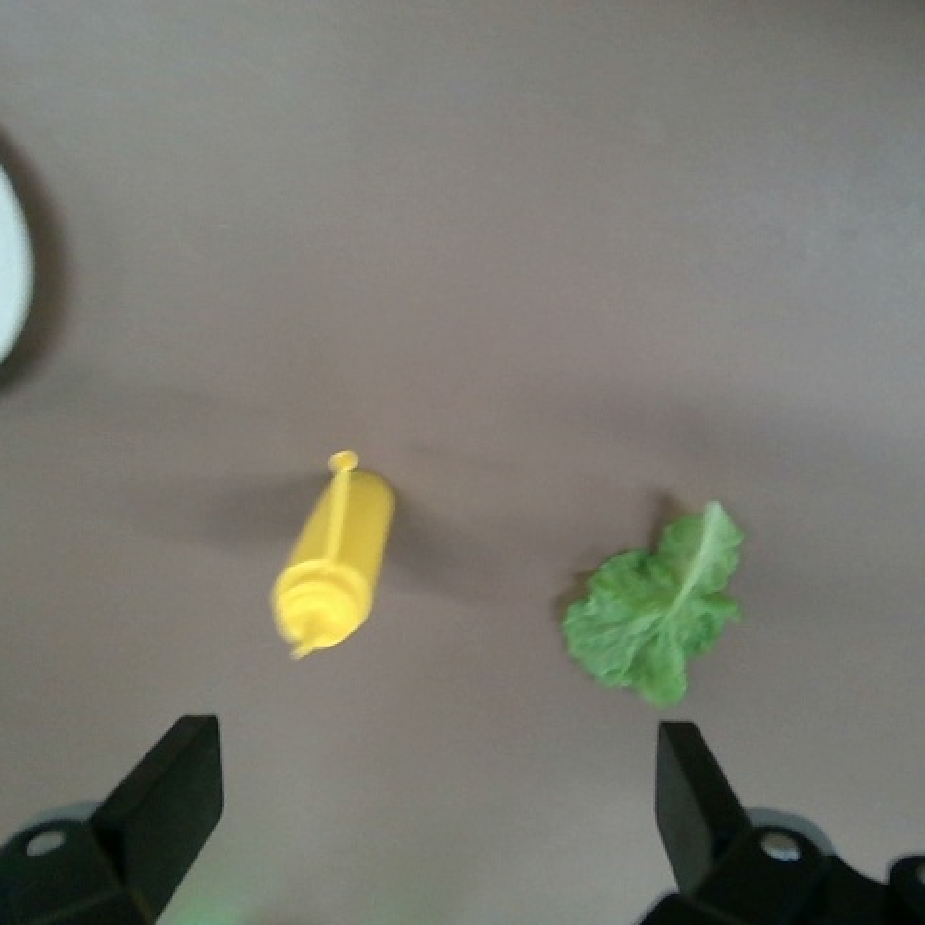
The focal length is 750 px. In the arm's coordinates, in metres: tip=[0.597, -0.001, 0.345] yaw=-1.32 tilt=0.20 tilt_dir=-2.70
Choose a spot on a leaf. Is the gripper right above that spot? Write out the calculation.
Leaf: at (654, 611)
Where the gripper would land: (452, 398)
Error right in the image ≈ 0.138 m
Error up in the image ≈ -0.150 m
Image right, in the arm's axes = (cos(yaw), sin(yaw)) = (cos(-1.32), sin(-1.32)) = (0.248, -0.969)
Image up, in the arm's axes = (-sin(yaw), cos(yaw)) = (0.969, 0.248)
Move = error right × image right + error up × image up = 0.138 × (0.248, -0.969) + (-0.150) × (0.969, 0.248) = (-0.111, -0.171) m
Target = tip + move = (0.597, -0.001) + (-0.111, -0.171) = (0.486, -0.172) m
Distance to move = √((-0.111)² + (-0.171)²) = 0.204 m
Lined up (within 0.02 m)? 0.204 ≥ 0.02, so no
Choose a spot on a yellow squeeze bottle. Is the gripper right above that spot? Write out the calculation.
Yellow squeeze bottle: at (324, 586)
Where the gripper would land: (452, 398)
Error right in the image ≈ -0.063 m
Error up in the image ≈ -0.062 m
Image right, in the arm's axes = (cos(yaw), sin(yaw)) = (cos(-1.32), sin(-1.32)) = (0.248, -0.969)
Image up, in the arm's axes = (-sin(yaw), cos(yaw)) = (0.969, 0.248)
Move = error right × image right + error up × image up = -0.063 × (0.248, -0.969) + (-0.062) × (0.969, 0.248) = (-0.076, 0.046) m
Target = tip + move = (0.597, -0.001) + (-0.076, 0.046) = (0.521, 0.045) m
Distance to move = √((-0.076)² + 0.046²) = 0.089 m
Lined up (within 0.02 m)? 0.089 ≥ 0.02, so no
